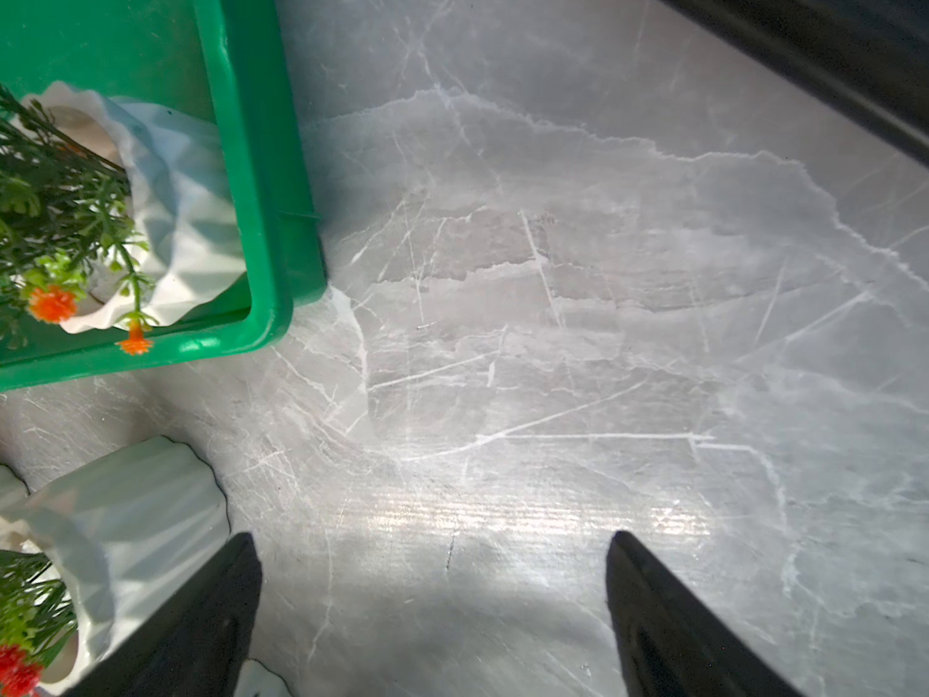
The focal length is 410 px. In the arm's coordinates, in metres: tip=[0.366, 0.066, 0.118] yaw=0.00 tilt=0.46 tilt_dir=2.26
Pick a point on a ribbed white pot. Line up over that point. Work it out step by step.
Ribbed white pot: pixel (163, 144)
Where the gripper would land: (501, 407)
Error right in the image: about -0.114 m
Error up in the image: about 0.102 m
Image right, in the arm's axes = (cos(yaw), sin(yaw)) = (cos(0.00), sin(0.00)) = (1.000, 0.000)
Image up, in the arm's axes = (-sin(yaw), cos(yaw)) = (0.000, 1.000)
Move = error right * image right + error up * image up = -0.114 * (1.000, 0.000) + 0.102 * (0.000, 1.000) = (-0.114, 0.102) m
Target = tip + move = (0.366, 0.066) + (-0.114, 0.102) = (0.252, 0.168) m
Distance to move = sqrt((-0.114)^2 + 0.102^2) = 0.153 m
Lined up before the move (within 0.02 m)? 0.153 >= 0.02, so no
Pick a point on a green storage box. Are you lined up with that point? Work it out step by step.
Green storage box: pixel (163, 31)
Where the gripper would land: (501, 407)
Error right in the image: about -0.186 m
Error up in the image: about 0.179 m
Image right, in the arm's axes = (cos(yaw), sin(yaw)) = (cos(0.00), sin(0.00)) = (1.000, 0.000)
Image up, in the arm's axes = (-sin(yaw), cos(yaw)) = (0.000, 1.000)
Move = error right * image right + error up * image up = -0.186 * (1.000, 0.000) + 0.179 * (0.000, 1.000) = (-0.186, 0.179) m
Target = tip + move = (0.366, 0.066) + (-0.186, 0.179) = (0.180, 0.245) m
Distance to move = sqrt((-0.186)^2 + 0.179^2) = 0.258 m
Lined up (within 0.02 m)? 0.258 >= 0.02, so no
